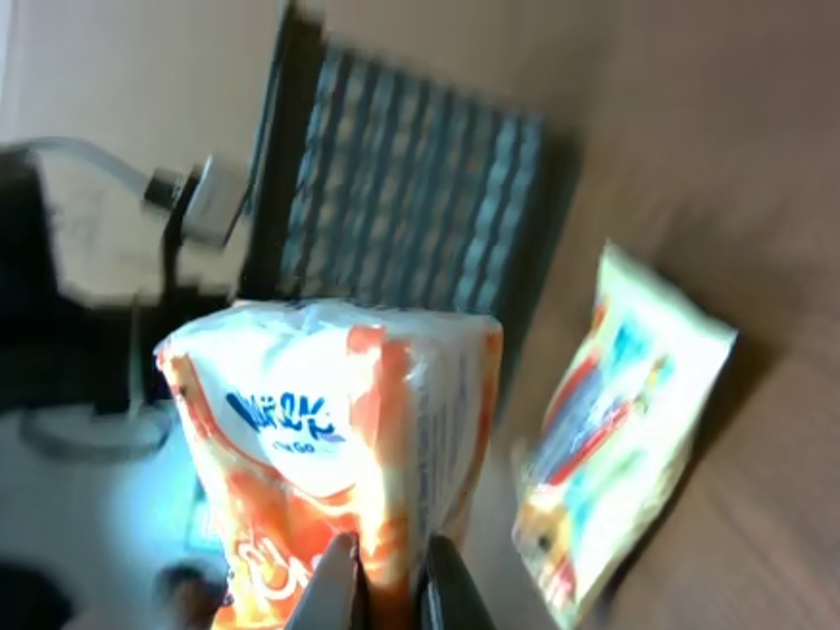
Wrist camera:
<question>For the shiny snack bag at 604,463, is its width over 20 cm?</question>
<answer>no</answer>
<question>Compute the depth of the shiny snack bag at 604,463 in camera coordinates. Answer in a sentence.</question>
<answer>I'd estimate 35.2 cm.</answer>
